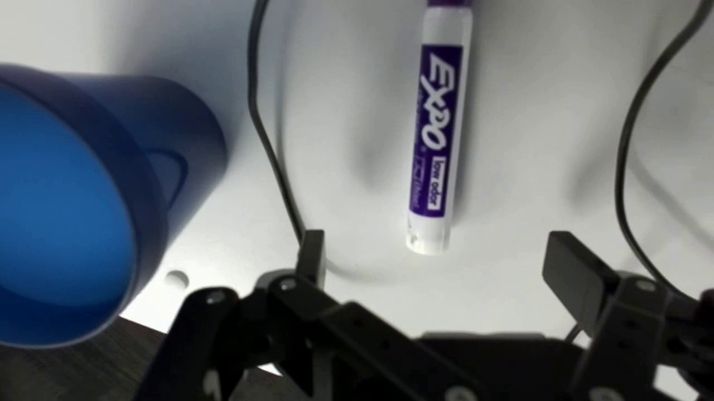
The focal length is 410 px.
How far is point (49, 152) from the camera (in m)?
0.111
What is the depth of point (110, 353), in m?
1.013
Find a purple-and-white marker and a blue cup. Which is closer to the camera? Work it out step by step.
Purple-and-white marker: pixel (447, 17), depth ≈ 14.7 cm
Blue cup: pixel (112, 145), depth ≈ 9.7 cm
Compare the depths: 9.7 < 14.7
Closer to the camera: blue cup
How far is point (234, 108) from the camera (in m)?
0.173
